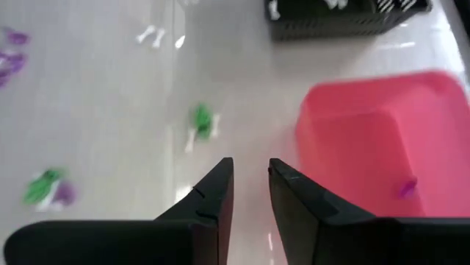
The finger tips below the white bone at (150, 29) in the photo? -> yes
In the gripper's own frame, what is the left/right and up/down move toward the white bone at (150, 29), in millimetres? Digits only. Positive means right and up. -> [-108, 69]
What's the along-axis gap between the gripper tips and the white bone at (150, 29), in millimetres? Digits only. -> 205
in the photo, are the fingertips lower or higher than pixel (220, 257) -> higher
